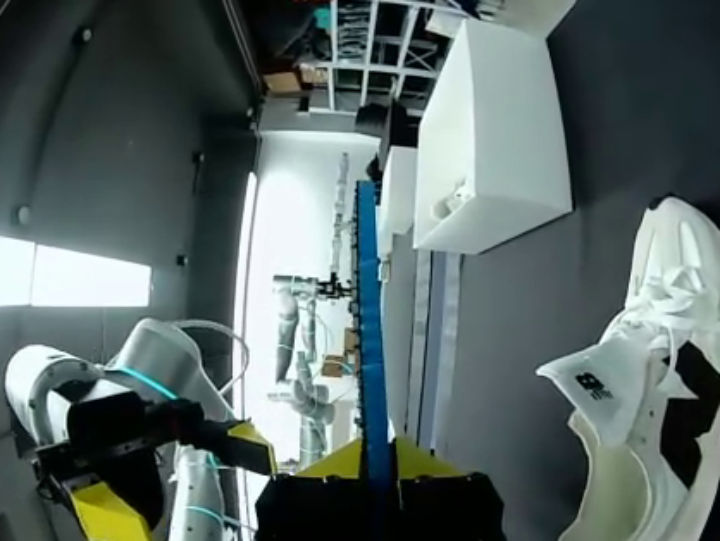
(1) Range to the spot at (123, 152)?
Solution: 2.968m.
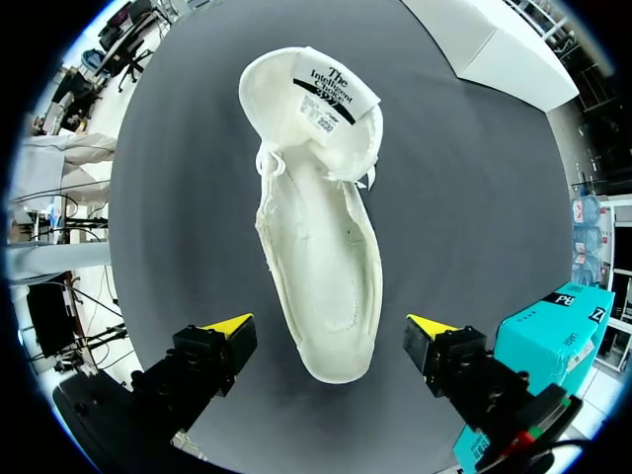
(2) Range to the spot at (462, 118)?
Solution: 0.212m.
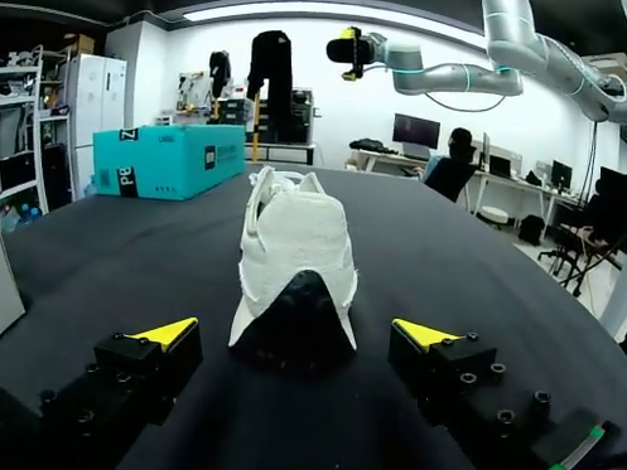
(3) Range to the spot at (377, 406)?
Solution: 0.142m.
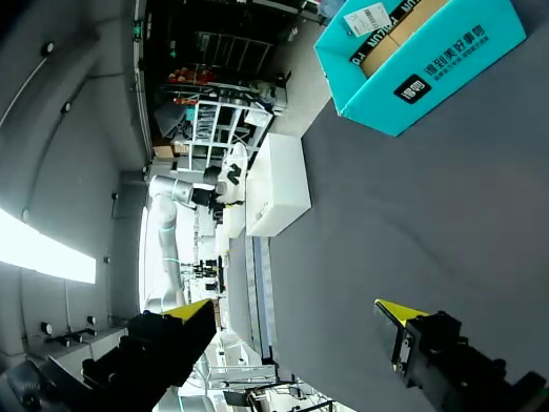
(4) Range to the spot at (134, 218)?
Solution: 4.479m.
